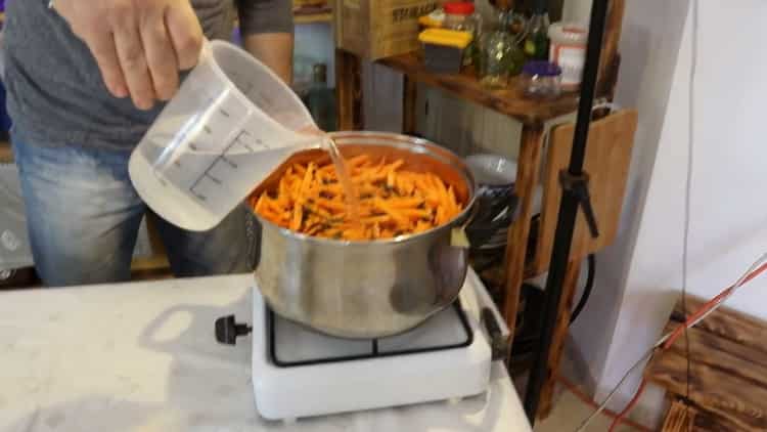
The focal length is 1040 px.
The span of the glass bottle at x=499, y=55 from edge to edge is 0.08 m.
The span of the stainless steel pot from edge to edge is 0.27 m.
The span of the plastic measuring jug from edge to edge is 0.14 m.
Between the wooden shelf plank at x=483, y=94 and the stainless steel pot, the one more in the foreground is the stainless steel pot.
Given the plastic measuring jug and the glass bottle at x=499, y=55, the farther one from the lens is the glass bottle.
